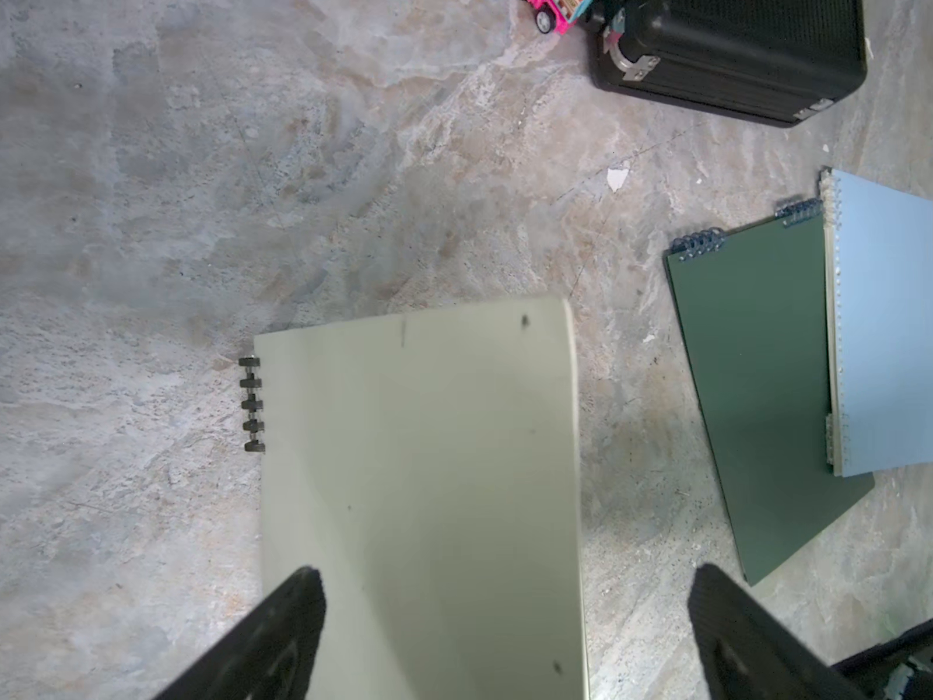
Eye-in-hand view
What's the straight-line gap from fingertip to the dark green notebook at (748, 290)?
32.6 centimetres

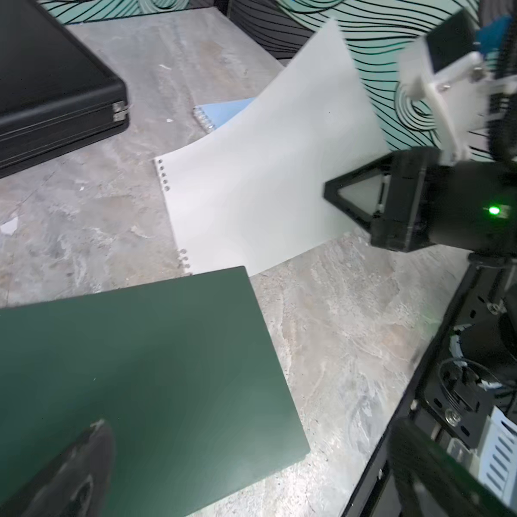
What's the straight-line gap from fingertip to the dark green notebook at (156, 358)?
19.5 centimetres

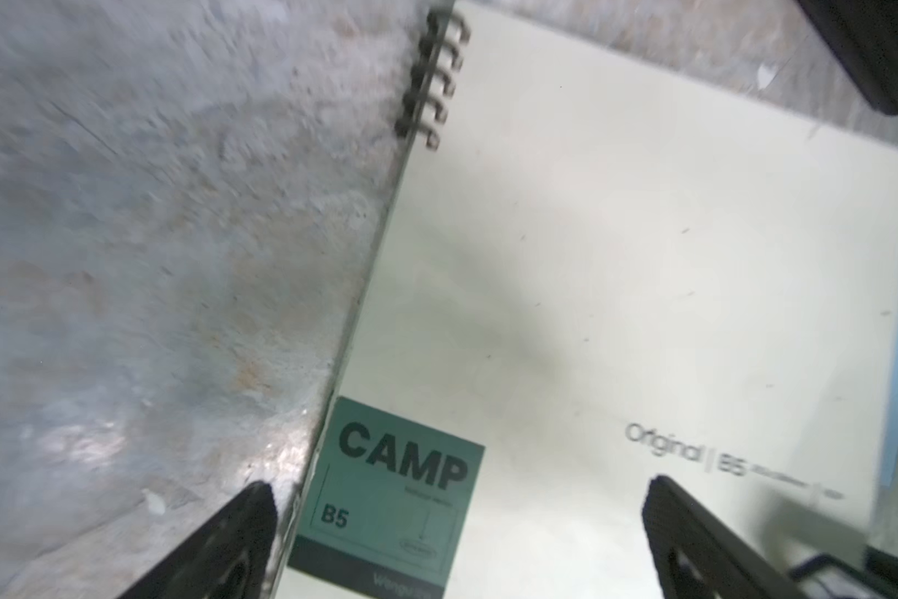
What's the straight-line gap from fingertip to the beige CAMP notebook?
8.6 centimetres

